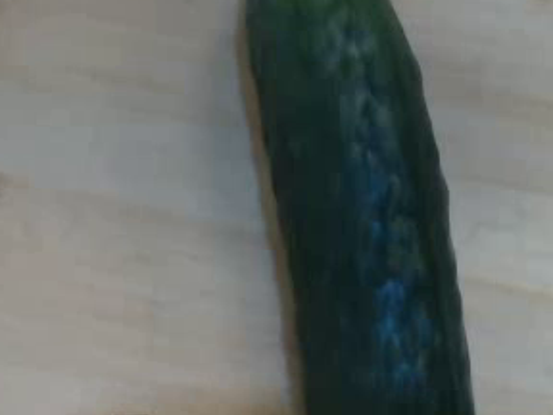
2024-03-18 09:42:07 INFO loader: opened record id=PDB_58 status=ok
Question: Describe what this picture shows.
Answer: A dark green cucumber lies on a light, wood-grained surface, with its top and bottom ends cut off by the frame.

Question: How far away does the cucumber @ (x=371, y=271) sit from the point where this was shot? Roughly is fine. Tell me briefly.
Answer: Depth: 10 inches.

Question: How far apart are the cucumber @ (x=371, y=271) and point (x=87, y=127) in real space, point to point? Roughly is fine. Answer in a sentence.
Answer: My estimate is 4 inches.

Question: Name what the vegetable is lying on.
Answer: A pale, wood-like surface.

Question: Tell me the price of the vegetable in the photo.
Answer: Can't tell from the photo.

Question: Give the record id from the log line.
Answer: The record id is PDB_58.

